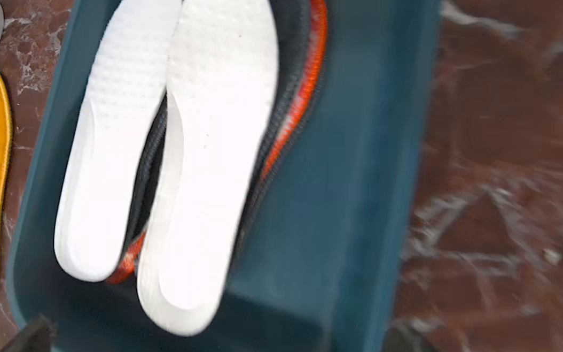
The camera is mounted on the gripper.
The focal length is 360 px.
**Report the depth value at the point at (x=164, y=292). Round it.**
It's roughly 24 cm from the lens.

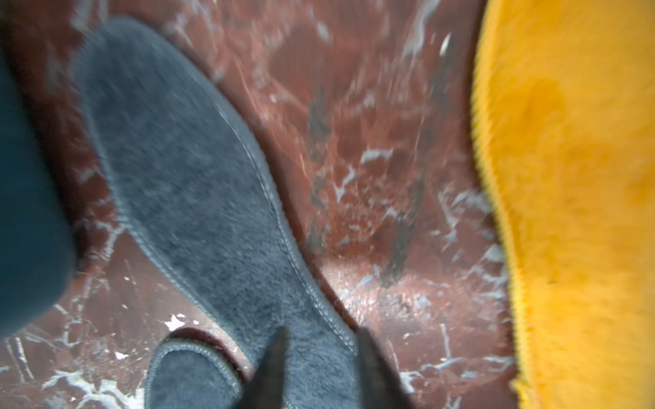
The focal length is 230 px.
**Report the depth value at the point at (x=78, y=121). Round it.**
It's roughly 12 cm from the lens.

